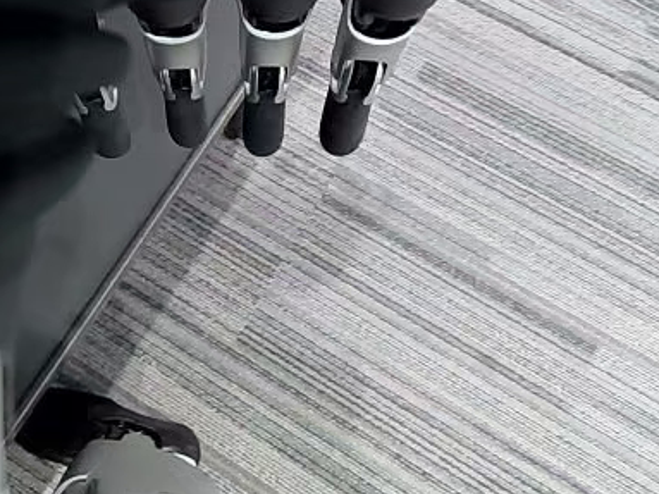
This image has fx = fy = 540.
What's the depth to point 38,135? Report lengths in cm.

Approximately 5 centimeters.

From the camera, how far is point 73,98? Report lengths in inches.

2 inches, roughly.

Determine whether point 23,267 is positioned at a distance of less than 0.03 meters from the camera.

no

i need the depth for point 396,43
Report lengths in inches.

The camera is 6 inches from point 396,43.

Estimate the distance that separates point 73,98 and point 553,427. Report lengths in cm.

About 65 centimeters, straight-line.

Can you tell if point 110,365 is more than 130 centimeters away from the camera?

no

